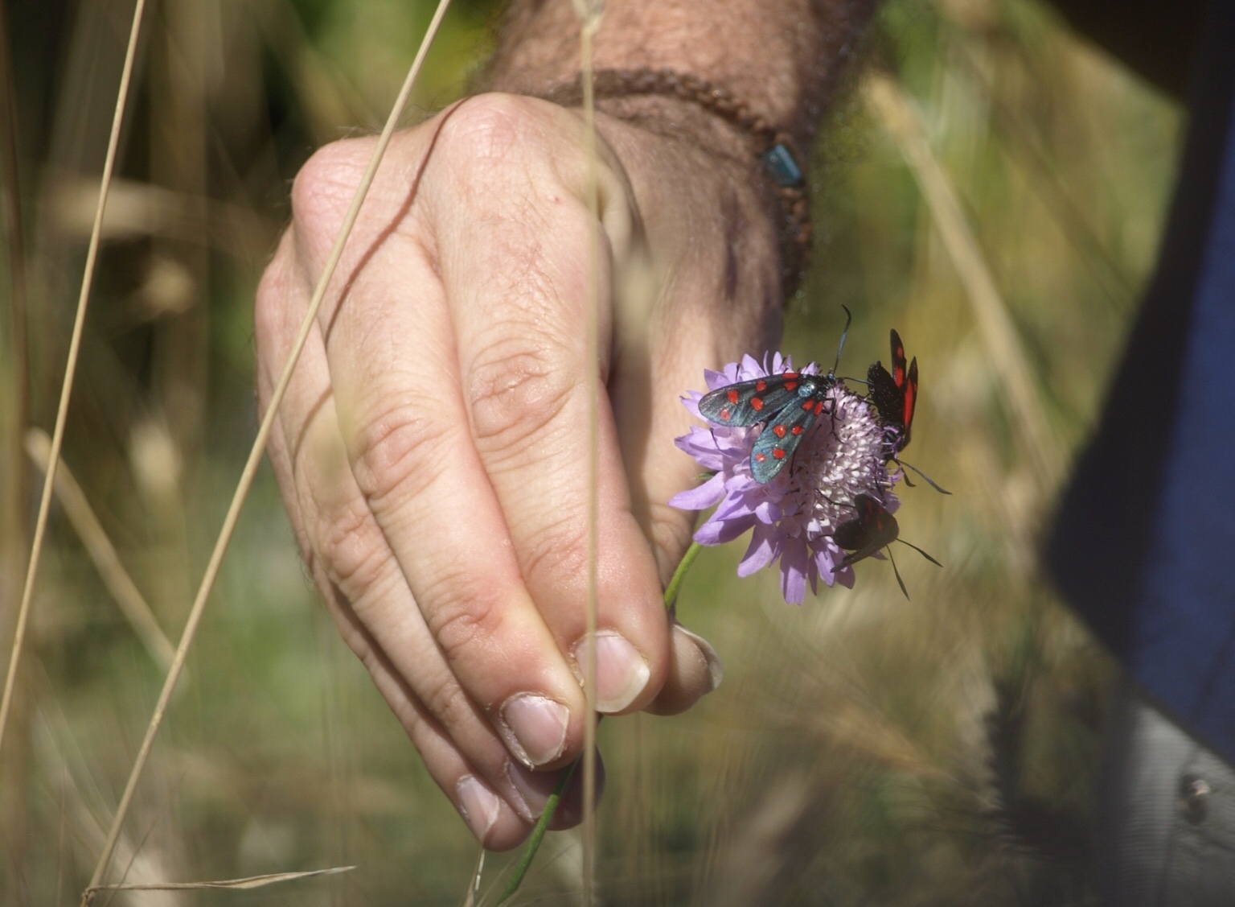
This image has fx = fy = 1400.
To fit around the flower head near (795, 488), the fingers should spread 3.1cm.
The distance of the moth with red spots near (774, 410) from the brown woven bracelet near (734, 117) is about 11.5cm.
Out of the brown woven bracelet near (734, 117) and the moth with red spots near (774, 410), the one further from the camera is the brown woven bracelet.
